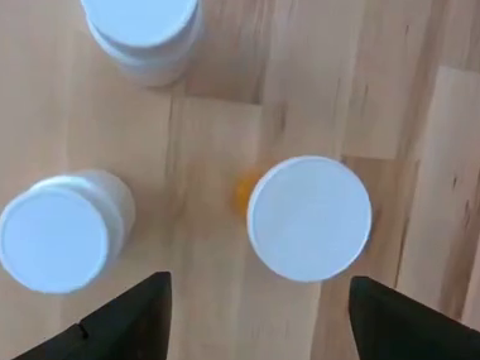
In a pixel editor, which arrow, left or right, would you hold to drag a marker placed on the round white cap at <310, 210> over to the white bottle at <144, 25>?
Answer: left
Trimming the image upward from its lower edge, which of the white bottle at <144, 25> or the round white cap at <310, 210> is the last to be trimmed off?
Answer: the white bottle
After rotating the frame by 180°, which direction from the white bottle at <144, 25>, right or left, would you look to find the round white cap at <310, 210>?
Answer: left
